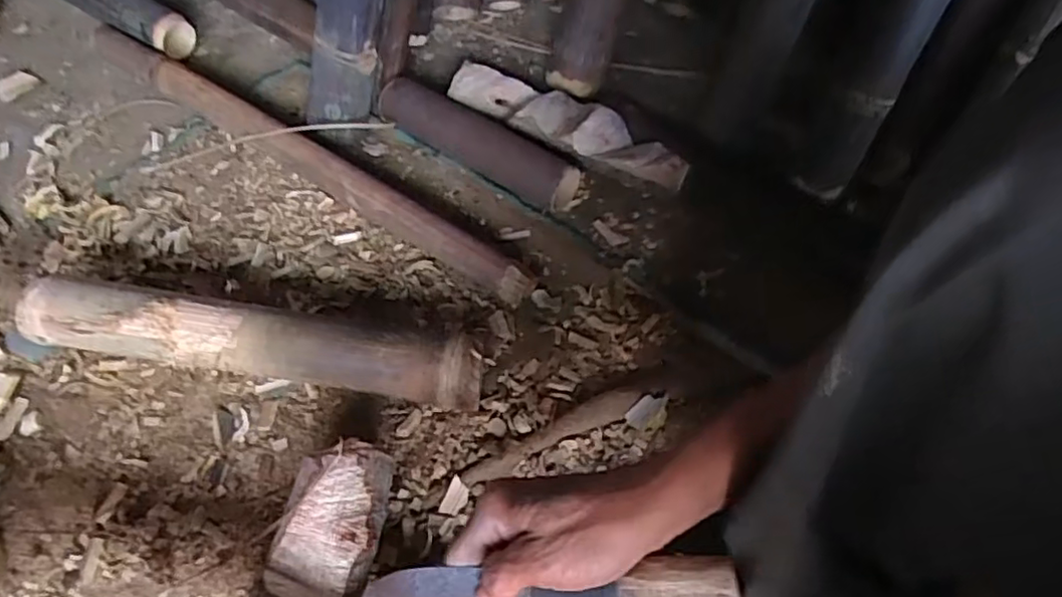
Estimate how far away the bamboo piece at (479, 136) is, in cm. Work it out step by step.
Edge pixels: (383, 88), (573, 198)
Physical size ≈ 25.2 cm
Size in the image = √((573 − 383)² + (198 − 88)²) = 220 px
Focal length ≈ 650 px
Depth = focal length × physical size ÷ size in the image = 650 × 25.2 ÷ 220 = 74.5 cm
